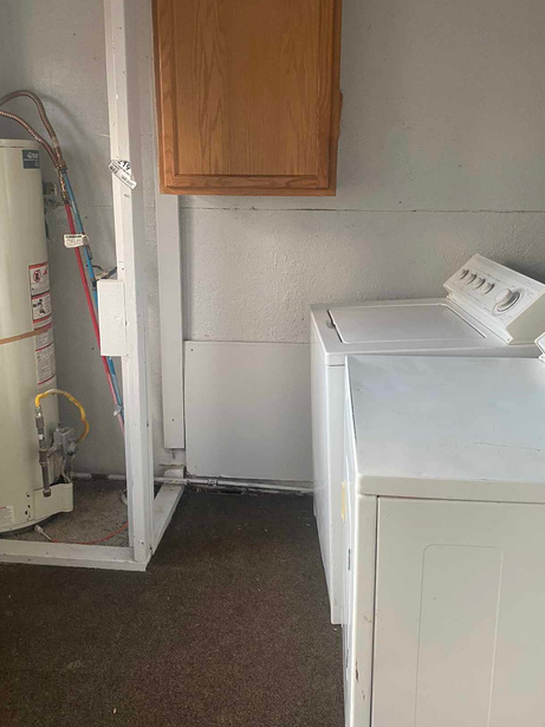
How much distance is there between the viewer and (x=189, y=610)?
2.08m

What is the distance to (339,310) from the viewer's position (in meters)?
2.32

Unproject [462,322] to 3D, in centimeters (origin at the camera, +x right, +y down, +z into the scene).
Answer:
(61, -13, 211)

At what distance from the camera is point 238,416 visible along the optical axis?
2.66 m

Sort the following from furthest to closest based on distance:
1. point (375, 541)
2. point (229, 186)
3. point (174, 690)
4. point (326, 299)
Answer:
point (326, 299) > point (229, 186) > point (174, 690) > point (375, 541)

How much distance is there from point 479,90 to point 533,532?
175 centimetres

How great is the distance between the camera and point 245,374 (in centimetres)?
262

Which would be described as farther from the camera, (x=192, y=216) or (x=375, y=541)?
(x=192, y=216)

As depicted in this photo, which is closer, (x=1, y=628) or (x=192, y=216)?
(x=1, y=628)

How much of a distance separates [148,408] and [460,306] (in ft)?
3.59

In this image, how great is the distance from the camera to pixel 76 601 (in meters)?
2.11

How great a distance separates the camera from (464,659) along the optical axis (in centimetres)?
111

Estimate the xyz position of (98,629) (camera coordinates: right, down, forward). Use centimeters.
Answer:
(-52, 80, 199)

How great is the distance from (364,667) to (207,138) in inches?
63.0

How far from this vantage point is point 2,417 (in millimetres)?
2303

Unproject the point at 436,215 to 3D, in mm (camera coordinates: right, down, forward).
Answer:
(604, -545, 2406)

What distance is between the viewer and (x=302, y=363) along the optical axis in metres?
2.58

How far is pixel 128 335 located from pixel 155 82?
82cm

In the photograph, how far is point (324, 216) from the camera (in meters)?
2.43

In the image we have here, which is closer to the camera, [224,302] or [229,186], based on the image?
[229,186]

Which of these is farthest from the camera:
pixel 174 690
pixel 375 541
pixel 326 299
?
pixel 326 299

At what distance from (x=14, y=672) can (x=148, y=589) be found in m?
0.47

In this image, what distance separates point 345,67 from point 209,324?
1.07m
